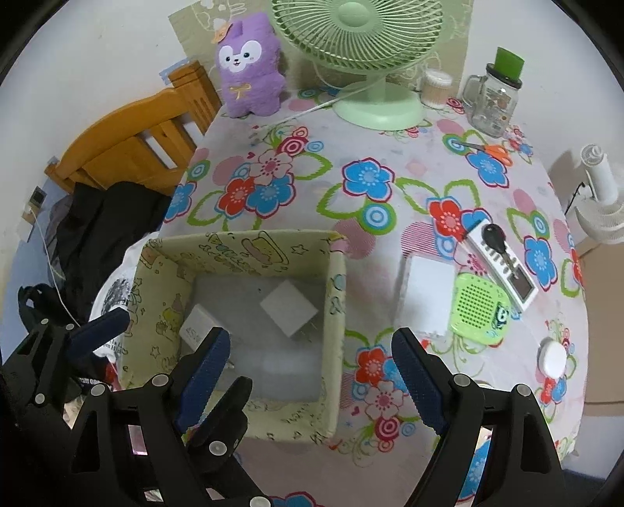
Are the camera and the purple plush seen at (250, 66) more than 5 inches apart? Return a boolean.
true
Quick one: depth of the cotton swab jar seen at (435, 90)? Use inches. Answer in a sentence.
The distance from the camera to the cotton swab jar seen at (435, 90) is 12.5 inches.
The pale yellow cartoon-print box seen at (335, 296) is how far from the camera? Use inches. Answer in a sentence.
The pale yellow cartoon-print box seen at (335, 296) sits 6.3 inches from the camera.
Which is farther from the spot the photo was taken from, pixel (418, 86) or the white block seen at (427, 296)? Answer in a sentence.
Of pixel (418, 86) and the white block seen at (427, 296), the camera is farther from pixel (418, 86).
Depth of the green speaker seen at (482, 308) from the viewer? Use inches. Answer in a sentence.
The camera sees the green speaker seen at (482, 308) at a depth of 8.5 inches.
How far apart, point to point, are pixel (288, 299) and the purple plush seen at (250, 66)? Use inches. Answer in a sentence.
Measured in 3D, the distance from pixel (288, 299) to the purple plush seen at (250, 66) is 15.9 inches.
For this image, determine the depth of the black key seen at (494, 238). Use inches. Answer in a sentence.
Measured from the camera, the black key seen at (494, 238) is 8.8 inches away.
dist the black key seen at (494, 238) to the pale yellow cartoon-print box seen at (335, 296)? Use inches. Answer in a sentence.
Between the black key seen at (494, 238) and the pale yellow cartoon-print box seen at (335, 296), the distance is 8.6 inches.
